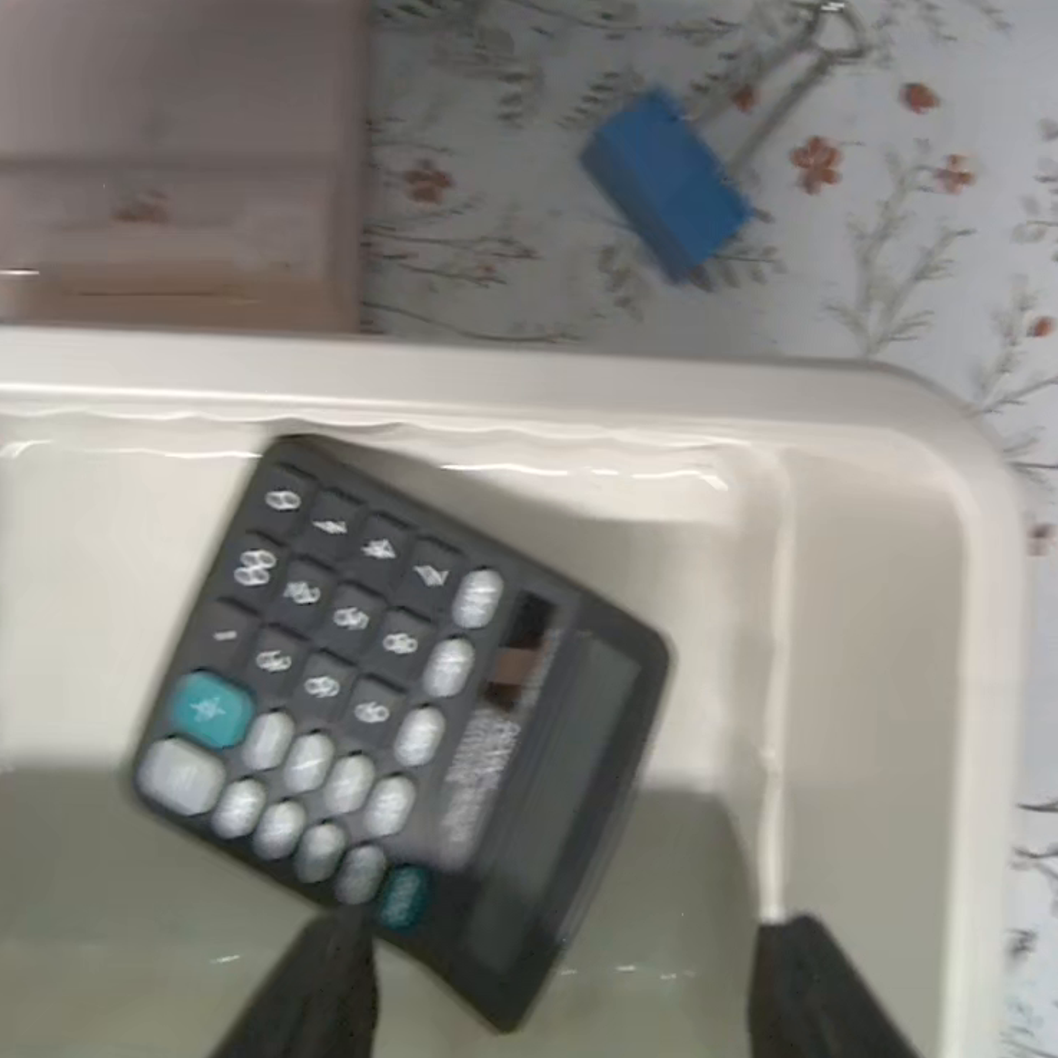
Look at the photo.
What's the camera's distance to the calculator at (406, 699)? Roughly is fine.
29 cm

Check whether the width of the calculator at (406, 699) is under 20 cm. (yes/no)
yes

